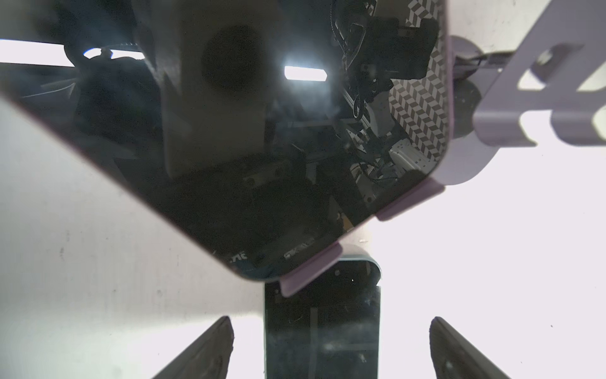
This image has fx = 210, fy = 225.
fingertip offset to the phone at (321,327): 0.0 inches to the left / 1.7 inches down / 1.1 inches forward.
